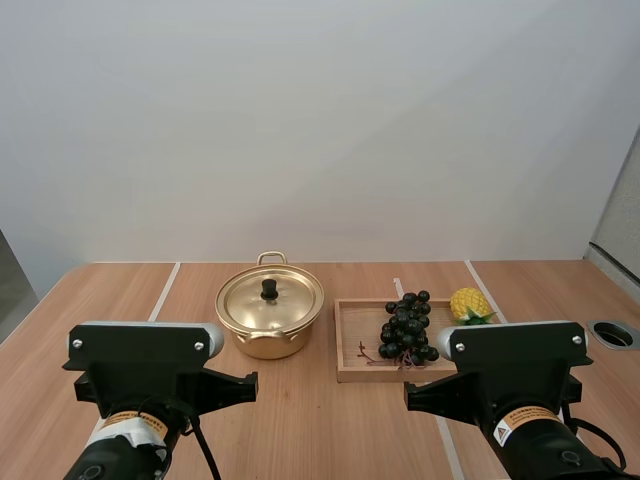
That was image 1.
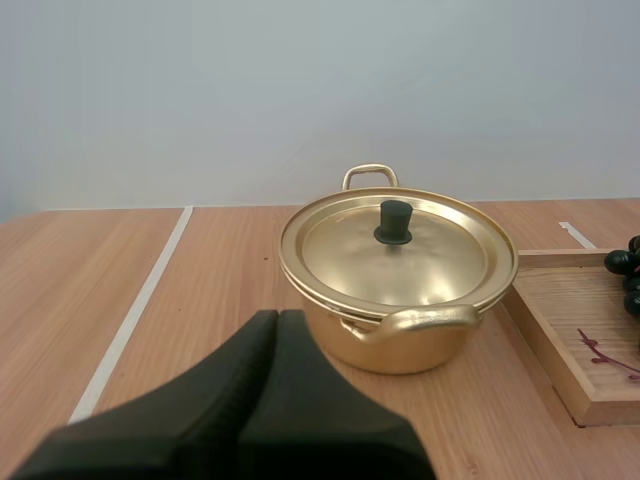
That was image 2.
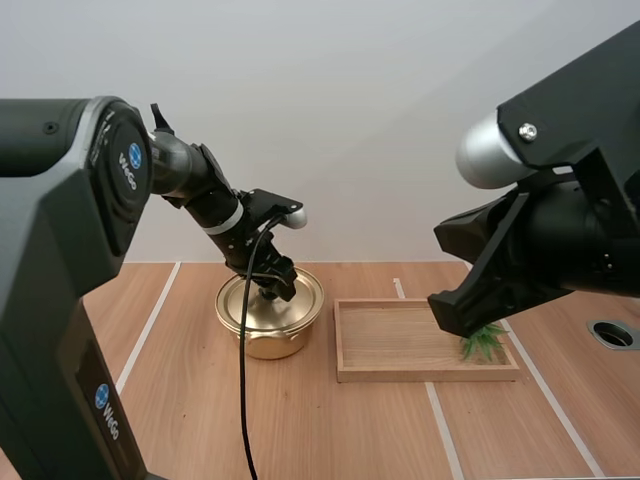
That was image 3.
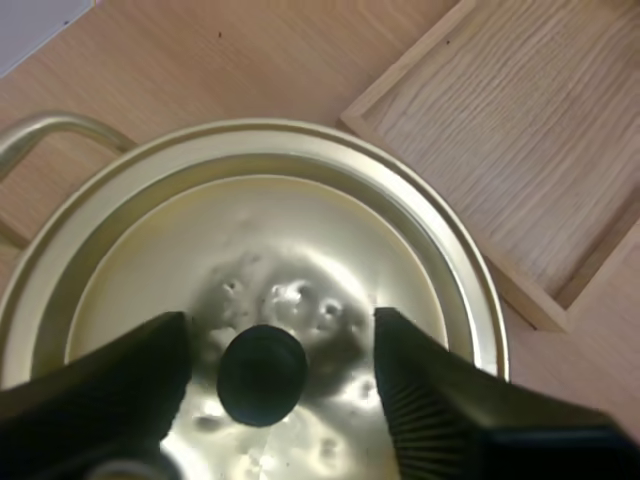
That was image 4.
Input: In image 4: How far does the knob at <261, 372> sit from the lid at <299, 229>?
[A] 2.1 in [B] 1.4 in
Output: A
